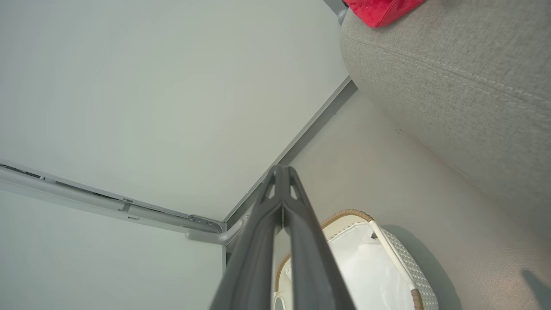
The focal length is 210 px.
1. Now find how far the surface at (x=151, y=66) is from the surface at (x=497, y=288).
86.6 centimeters
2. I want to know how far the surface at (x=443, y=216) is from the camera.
40.4 centimeters
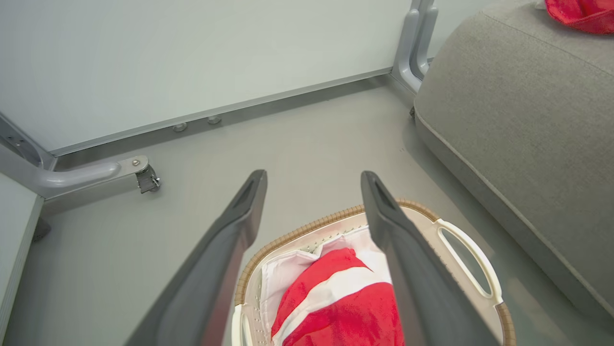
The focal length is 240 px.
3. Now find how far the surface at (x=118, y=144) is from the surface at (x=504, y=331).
86.1 centimeters
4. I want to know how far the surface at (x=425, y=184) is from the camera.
54.0 centimeters
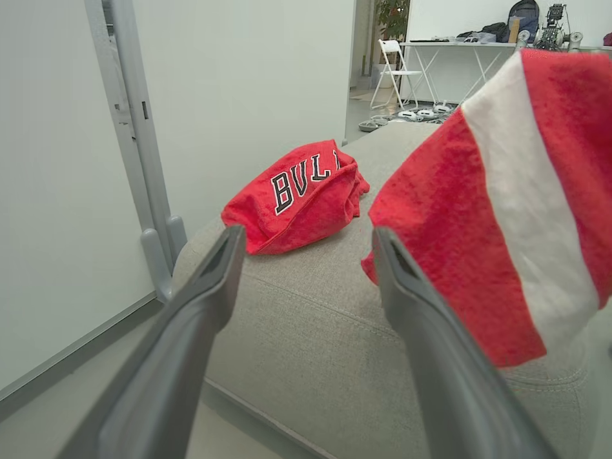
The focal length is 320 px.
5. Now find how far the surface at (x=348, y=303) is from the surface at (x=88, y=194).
50.8 centimeters
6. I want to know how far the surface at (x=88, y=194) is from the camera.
55.7 centimeters
